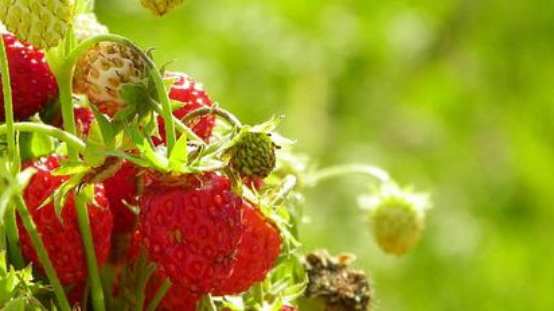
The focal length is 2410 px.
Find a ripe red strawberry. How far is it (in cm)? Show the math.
Location: (66, 226)
Edges: (36, 160), (86, 276)
Size in pixels = sqrt((86 - 36)^2 + (276 - 160)^2) = 126 px
True size: about 1.7 cm
Distance = focal length * true size / size in pixels = 2410 * 1.7 / 126 = 32.5 cm
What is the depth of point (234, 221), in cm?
31.6
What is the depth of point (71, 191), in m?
0.326
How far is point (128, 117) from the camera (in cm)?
31.9
